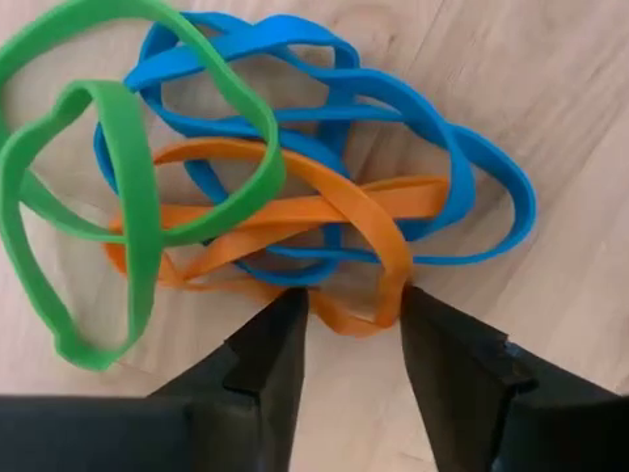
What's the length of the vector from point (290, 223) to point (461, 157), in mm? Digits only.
34
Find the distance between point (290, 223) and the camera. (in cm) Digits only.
8.2
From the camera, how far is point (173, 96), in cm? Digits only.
8.8
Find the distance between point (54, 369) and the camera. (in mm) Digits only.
109
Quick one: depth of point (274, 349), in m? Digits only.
0.072
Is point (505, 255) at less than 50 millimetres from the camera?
No.
